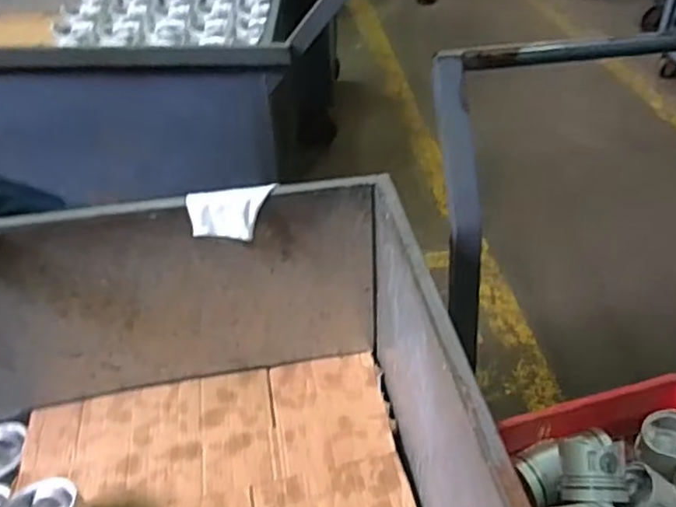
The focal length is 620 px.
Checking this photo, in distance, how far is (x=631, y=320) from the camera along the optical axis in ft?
5.52

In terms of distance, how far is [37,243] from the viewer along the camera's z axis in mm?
896

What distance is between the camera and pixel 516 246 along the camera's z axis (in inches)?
85.14

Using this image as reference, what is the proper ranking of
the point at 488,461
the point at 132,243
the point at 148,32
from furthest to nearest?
the point at 148,32, the point at 132,243, the point at 488,461

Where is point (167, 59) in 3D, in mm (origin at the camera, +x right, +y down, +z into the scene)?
(-366, -421, 1415)

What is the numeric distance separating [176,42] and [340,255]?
0.94 metres

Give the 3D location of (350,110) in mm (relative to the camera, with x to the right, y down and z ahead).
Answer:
(49, -520, 2291)

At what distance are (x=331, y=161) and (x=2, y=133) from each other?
113.6 centimetres

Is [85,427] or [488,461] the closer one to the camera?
[488,461]

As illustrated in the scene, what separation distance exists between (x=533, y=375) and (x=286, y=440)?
2.461 ft

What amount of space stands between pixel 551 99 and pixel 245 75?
1615mm

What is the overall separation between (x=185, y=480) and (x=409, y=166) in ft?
5.42

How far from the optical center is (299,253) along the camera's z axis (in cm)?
99.6

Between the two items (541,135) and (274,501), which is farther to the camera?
(541,135)

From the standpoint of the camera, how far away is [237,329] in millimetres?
1085

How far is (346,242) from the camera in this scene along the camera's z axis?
1.00m

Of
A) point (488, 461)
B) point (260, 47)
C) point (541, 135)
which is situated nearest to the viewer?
point (488, 461)

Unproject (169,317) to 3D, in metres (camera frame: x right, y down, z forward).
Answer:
(-0.269, 0.105, 1.032)

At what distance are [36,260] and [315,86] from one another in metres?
1.43

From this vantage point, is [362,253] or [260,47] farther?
[260,47]

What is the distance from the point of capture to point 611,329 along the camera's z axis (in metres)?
1.71

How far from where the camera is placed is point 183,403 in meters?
1.09

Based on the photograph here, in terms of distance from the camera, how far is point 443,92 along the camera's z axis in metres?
0.90
